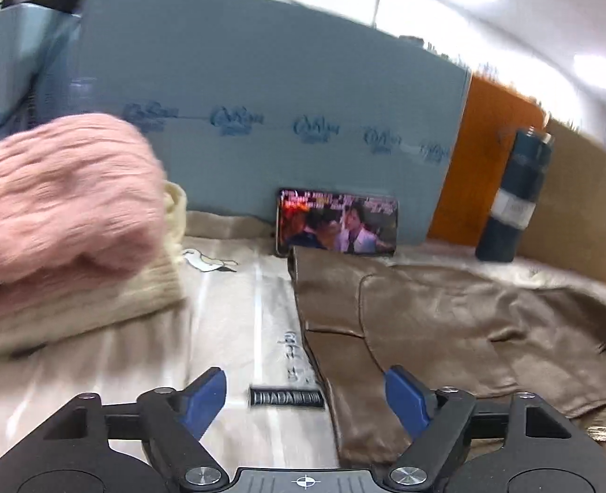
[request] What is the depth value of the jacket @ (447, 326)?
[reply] about 28.0 centimeters
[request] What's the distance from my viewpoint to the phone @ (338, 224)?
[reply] about 40.8 centimeters
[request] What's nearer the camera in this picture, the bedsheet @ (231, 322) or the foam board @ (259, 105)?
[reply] the bedsheet
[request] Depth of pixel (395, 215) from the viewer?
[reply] about 44.3 centimeters
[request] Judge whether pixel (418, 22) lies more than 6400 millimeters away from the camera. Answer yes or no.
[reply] no
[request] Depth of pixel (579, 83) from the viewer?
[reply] about 359.0 centimeters
